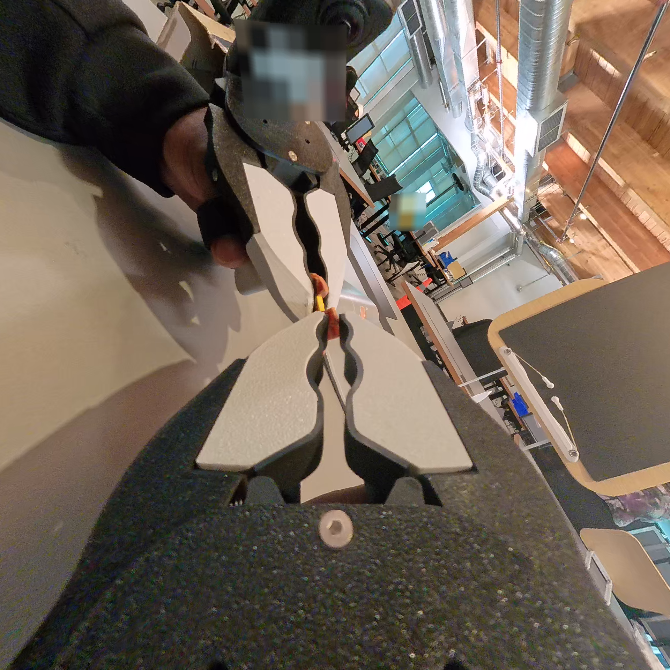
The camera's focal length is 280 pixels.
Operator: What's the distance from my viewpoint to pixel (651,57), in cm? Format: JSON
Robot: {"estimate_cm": 246}
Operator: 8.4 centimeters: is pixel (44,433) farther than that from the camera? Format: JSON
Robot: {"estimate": true}
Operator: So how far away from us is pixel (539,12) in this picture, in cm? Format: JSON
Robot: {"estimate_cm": 241}
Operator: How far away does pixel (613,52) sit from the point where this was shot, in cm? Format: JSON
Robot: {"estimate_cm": 257}
